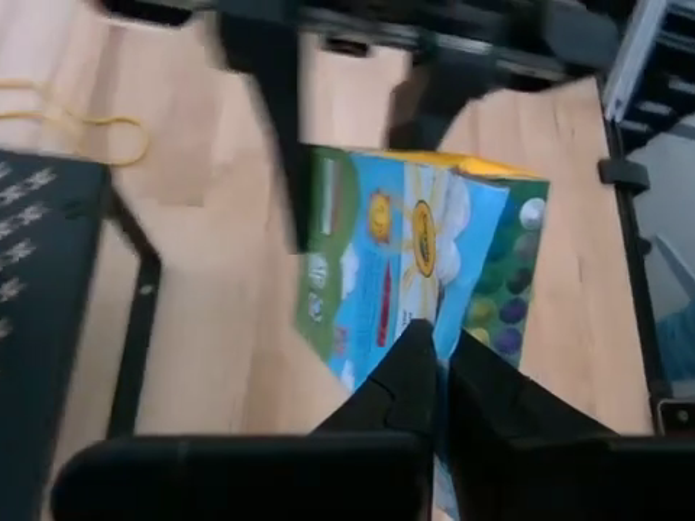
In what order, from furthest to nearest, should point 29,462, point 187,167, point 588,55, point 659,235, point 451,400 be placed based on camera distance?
1. point 659,235
2. point 187,167
3. point 29,462
4. point 588,55
5. point 451,400

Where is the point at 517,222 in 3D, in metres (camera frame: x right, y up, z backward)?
(0.037, 0.008, -0.098)

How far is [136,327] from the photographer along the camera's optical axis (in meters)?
0.32

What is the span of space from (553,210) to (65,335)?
38.8 centimetres

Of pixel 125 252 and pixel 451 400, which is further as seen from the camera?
pixel 125 252

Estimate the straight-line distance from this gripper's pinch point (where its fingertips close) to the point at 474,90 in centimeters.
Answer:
9.7

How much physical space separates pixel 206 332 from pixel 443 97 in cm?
23.9

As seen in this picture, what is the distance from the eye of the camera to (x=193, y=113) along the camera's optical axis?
384 mm

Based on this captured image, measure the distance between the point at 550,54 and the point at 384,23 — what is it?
5.8cm

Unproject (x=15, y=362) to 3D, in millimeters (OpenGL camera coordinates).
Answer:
(-122, -38, -184)

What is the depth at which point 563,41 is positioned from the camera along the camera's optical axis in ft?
0.49

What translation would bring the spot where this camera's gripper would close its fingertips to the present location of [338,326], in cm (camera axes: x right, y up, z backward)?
(-2.4, -0.1, -4.1)

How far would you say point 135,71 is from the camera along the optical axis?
15.22 inches

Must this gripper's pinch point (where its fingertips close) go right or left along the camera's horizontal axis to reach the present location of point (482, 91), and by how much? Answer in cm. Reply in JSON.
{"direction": "right", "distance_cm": 2.6}

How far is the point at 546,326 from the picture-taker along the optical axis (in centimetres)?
38.1

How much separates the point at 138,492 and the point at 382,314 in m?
0.09

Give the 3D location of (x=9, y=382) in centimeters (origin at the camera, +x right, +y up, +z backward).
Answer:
(-12.2, -4.5, -18.1)

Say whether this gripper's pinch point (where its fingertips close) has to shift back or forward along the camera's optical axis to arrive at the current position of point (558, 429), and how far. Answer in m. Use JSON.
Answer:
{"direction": "back", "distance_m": 0.051}

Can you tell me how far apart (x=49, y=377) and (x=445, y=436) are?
0.527 ft

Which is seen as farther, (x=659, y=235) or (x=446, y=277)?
(x=659, y=235)

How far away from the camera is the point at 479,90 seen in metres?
0.16

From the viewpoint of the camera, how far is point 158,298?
333 millimetres

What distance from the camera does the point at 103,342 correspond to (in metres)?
0.32

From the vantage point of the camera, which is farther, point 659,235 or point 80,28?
point 659,235

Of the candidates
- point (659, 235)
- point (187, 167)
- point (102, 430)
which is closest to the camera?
point (102, 430)

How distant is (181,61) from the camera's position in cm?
39.8

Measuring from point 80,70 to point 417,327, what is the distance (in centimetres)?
38.9
